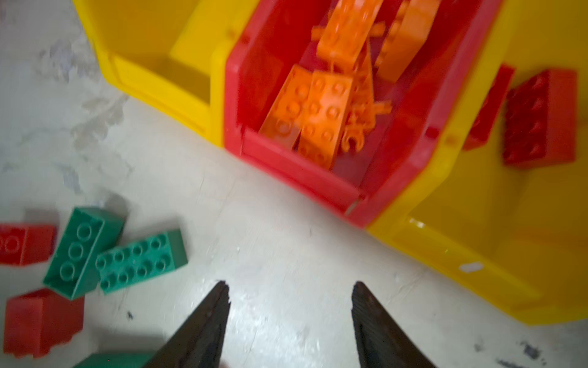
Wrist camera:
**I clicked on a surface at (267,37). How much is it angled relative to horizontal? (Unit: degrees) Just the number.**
88

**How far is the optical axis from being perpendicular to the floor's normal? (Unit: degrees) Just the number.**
84

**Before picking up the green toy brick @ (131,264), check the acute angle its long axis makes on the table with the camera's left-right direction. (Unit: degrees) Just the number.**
17

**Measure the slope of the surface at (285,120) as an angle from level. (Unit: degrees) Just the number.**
8

